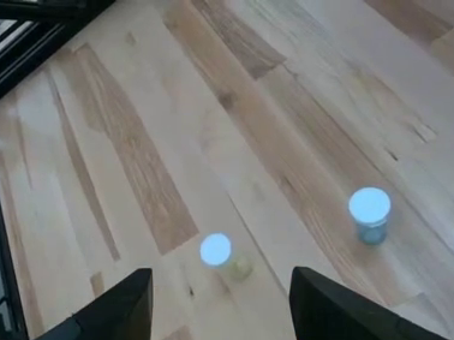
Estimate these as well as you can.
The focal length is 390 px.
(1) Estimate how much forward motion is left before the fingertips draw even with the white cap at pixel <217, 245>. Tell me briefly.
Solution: 18.7 centimetres in the pointing direction.
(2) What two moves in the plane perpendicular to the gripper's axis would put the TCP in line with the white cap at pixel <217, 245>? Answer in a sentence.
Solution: You'd move 1.4 centimetres right and 7.3 centimetres down.
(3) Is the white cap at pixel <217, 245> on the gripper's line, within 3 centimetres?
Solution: Nope.
